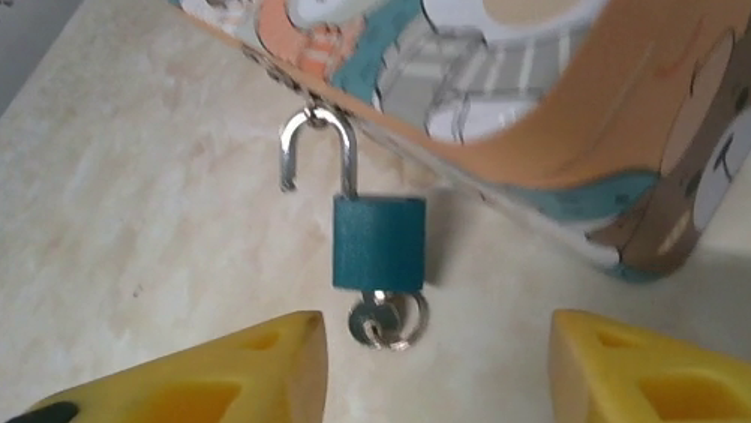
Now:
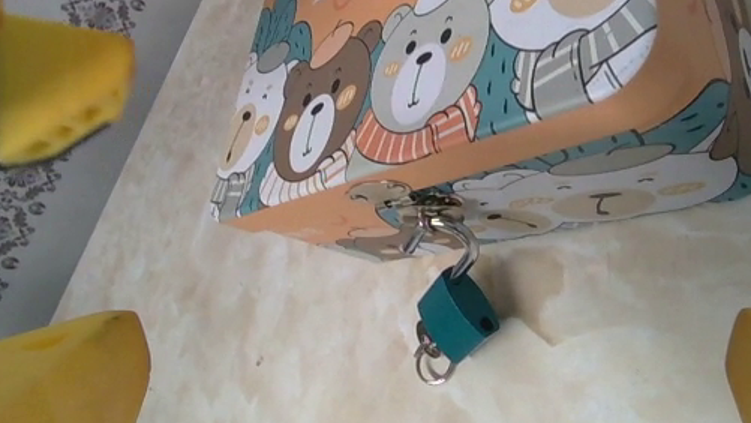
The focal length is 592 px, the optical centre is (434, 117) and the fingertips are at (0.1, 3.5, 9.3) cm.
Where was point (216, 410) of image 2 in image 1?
[74, 356]
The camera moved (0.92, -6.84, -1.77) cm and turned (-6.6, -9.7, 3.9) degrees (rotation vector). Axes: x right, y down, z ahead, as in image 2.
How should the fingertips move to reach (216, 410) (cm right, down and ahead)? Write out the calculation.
Match in image 1: (74, 356)
Lens distortion: small
Corrected for the turn = (74, 356) rotated by (6.6, 9.7, -3.9) degrees = (223, 283)
Shift in y = 283 - 410 = -127 px
Pixels from centre = 283 - 117 = 166 px
Depth = (focal length × move down - pixels from centre × move ahead) / shift = (592 × (-6.84) - 166 × (-1.77)) / (-127) = (-4049.28 - (-293.82)) / (-127) = -3755.46 / (-127) = 29.6 cm
Right of the camera ≈ -11.1 cm
Down from the camera ≈ 14.8 cm
Offset = (right, down, depth) - fingertips = (-11.1, 14.8, 29.6) - (0.1, 3.5, 9.3) = (-11.2, 11.3, 20.3) cm
Is that point where the fingertips would close? no
